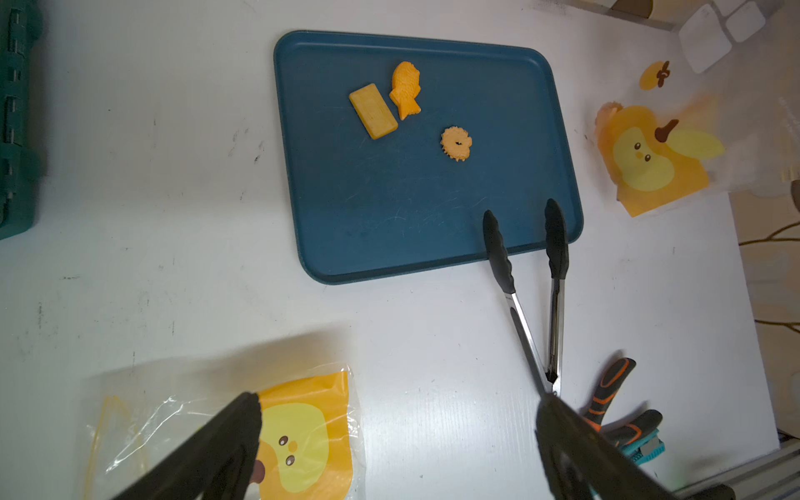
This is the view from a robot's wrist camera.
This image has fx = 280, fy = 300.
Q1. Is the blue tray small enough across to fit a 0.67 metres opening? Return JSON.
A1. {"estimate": true}

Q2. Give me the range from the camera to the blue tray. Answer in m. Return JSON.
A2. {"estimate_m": 0.32}

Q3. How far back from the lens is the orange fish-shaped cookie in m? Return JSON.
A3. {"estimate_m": 0.33}

